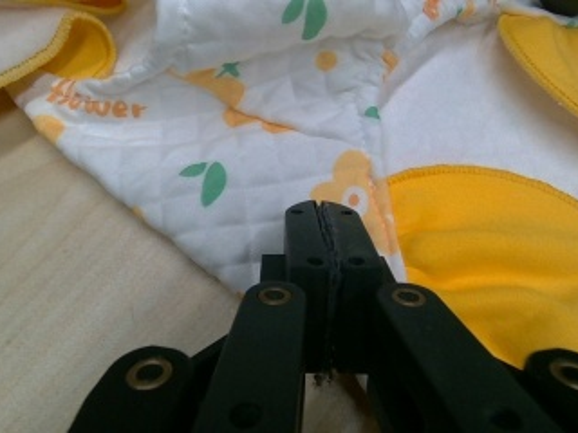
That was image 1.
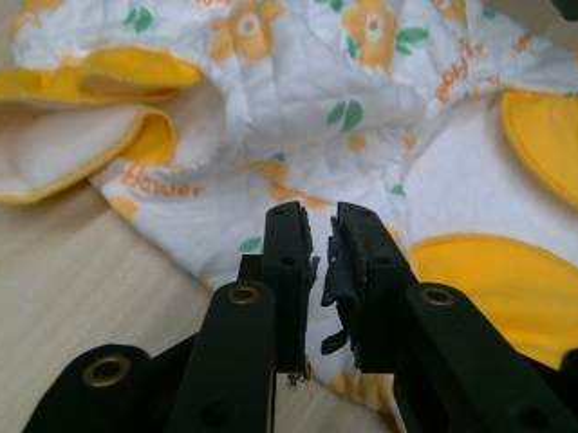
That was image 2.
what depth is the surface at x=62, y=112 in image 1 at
4.7 in.
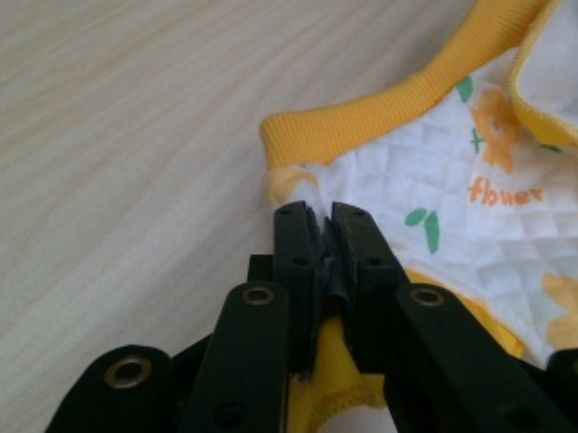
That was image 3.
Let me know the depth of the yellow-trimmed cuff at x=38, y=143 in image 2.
5.4 in.
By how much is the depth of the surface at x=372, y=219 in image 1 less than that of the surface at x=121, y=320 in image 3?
1.4 in.
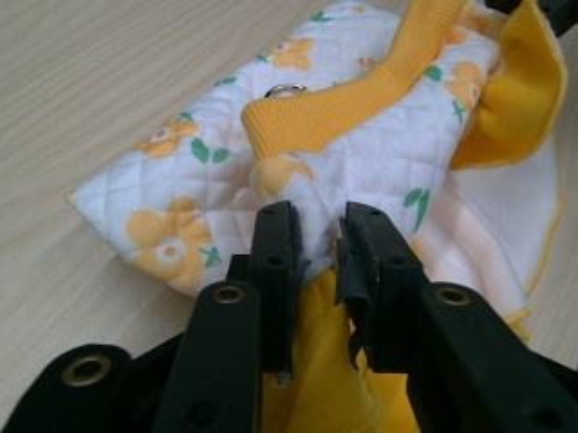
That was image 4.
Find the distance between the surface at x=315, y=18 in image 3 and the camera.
7.5 in.
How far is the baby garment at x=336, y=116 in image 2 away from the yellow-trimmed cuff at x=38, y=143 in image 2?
4.1 in.
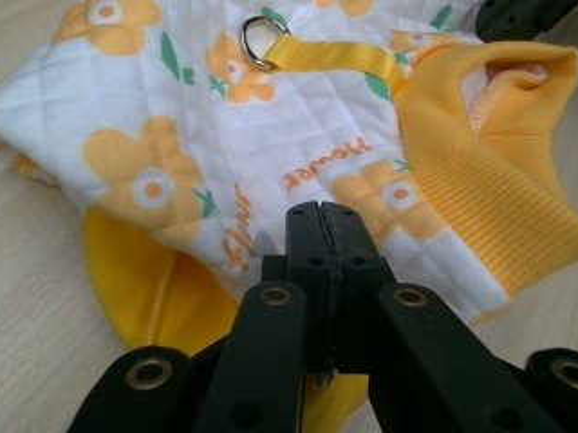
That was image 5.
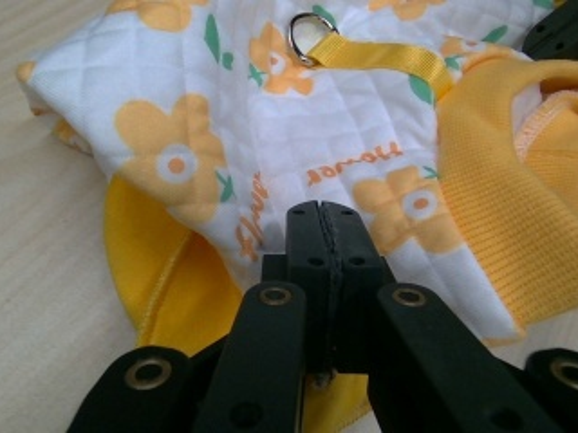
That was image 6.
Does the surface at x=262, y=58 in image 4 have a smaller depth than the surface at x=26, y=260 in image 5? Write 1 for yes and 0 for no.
0
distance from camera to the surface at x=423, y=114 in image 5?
4.7 in.
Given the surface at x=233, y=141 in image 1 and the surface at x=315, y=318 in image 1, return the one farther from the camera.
The surface at x=233, y=141 in image 1.
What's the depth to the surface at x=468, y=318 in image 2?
2.5 in.
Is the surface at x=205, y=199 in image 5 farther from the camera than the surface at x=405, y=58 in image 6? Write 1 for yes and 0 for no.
0
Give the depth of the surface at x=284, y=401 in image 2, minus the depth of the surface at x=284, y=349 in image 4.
1.8 in.
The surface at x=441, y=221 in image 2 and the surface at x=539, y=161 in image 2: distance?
1.8 in.
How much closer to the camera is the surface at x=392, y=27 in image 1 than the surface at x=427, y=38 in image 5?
1.0 in.
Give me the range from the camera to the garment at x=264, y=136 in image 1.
4.4 in.
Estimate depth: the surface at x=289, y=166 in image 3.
4.9 in.
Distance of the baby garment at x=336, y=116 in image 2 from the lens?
5.1 in.
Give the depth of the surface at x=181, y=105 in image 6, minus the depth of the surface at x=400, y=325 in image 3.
0.8 in.
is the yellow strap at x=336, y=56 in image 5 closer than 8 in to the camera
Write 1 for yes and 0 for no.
1
